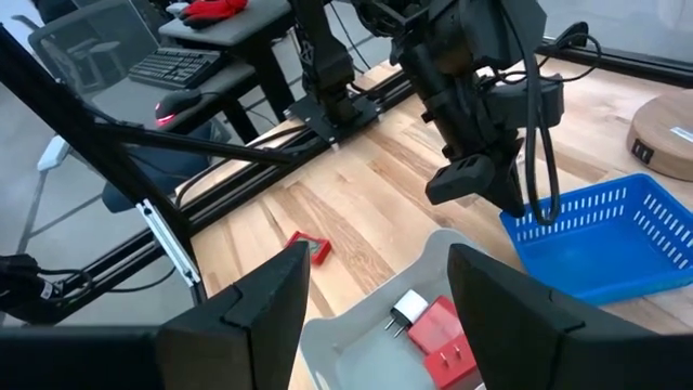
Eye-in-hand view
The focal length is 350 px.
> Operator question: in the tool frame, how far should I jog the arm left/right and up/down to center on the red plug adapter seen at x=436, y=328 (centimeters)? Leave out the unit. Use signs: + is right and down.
+8.0, +19.1
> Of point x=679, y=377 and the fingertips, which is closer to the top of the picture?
The fingertips.
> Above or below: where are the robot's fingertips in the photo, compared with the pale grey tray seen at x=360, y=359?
Above.
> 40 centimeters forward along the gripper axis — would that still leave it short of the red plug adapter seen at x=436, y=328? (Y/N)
N.
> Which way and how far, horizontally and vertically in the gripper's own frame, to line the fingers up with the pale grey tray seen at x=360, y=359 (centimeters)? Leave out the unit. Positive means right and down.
+0.3, +24.1
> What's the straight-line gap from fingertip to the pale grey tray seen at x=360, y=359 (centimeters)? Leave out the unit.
31.2
